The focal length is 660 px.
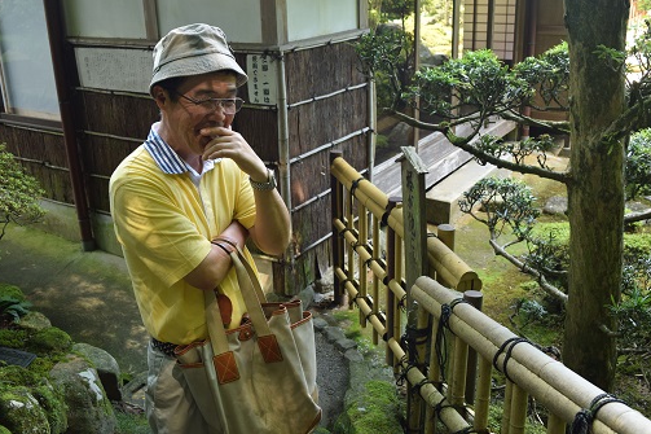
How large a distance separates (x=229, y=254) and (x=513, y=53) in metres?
11.8

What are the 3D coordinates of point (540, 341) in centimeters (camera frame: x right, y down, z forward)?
(218, 126, 677)

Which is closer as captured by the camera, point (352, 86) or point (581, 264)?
point (581, 264)

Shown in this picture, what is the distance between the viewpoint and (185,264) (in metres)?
2.63

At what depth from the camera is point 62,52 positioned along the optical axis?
8.35 metres

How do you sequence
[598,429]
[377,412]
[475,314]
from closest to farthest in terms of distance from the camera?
[598,429], [475,314], [377,412]

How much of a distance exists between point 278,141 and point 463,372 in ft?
12.6

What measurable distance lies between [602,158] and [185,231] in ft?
9.87

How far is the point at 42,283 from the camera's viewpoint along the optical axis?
8.37 m

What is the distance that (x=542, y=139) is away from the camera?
17.3ft

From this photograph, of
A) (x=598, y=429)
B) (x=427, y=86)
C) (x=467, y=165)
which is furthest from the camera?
(x=467, y=165)

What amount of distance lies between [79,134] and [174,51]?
6.45 m

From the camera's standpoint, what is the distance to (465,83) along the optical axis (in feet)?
15.5

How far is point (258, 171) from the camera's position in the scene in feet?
9.24

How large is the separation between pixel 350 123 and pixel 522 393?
5.37 metres

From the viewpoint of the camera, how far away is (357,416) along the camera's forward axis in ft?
14.4

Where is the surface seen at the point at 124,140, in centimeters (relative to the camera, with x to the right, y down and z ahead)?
(-247, -94, 808)

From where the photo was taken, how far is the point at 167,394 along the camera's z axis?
2.82 meters

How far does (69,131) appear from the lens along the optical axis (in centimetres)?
850

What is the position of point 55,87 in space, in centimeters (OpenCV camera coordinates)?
(-366, -175, 884)

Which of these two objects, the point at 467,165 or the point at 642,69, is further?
the point at 467,165

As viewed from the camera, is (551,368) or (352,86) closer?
(551,368)

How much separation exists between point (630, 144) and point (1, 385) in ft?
15.9
